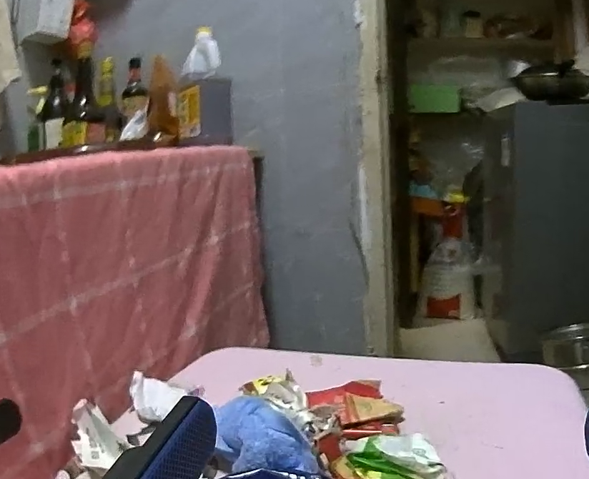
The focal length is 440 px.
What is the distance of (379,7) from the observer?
2.692 feet

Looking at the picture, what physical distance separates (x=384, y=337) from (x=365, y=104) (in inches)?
19.65

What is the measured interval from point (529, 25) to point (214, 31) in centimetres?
167.6

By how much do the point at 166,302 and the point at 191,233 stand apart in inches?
4.55

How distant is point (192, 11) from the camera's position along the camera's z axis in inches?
35.73

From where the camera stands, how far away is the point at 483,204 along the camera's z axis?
5.245 ft

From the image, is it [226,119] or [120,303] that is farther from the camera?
[226,119]

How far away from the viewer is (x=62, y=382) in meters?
0.377

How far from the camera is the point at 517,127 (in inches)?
42.32

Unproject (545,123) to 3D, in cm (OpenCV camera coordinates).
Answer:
(68.0, -34.1, 104.9)

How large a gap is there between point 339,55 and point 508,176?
2.181 ft

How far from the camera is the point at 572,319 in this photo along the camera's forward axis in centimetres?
111.8

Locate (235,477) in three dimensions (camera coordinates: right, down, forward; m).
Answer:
(-0.047, 0.159, 0.267)

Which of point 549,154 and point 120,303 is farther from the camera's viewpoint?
point 549,154

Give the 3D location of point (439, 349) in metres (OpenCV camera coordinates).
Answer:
(0.520, 0.402, 1.495)

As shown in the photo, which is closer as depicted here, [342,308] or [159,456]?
[159,456]

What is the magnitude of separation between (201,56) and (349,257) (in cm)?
51.0

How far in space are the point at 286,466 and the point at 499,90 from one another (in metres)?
1.909

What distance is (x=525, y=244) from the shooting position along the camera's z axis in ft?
3.703

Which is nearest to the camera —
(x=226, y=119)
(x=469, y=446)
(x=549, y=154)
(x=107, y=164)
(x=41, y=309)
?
(x=469, y=446)

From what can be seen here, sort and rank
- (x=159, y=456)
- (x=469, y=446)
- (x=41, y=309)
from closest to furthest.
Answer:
(x=159, y=456) < (x=469, y=446) < (x=41, y=309)

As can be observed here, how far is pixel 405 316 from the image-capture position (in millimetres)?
1742

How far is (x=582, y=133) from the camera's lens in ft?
3.354
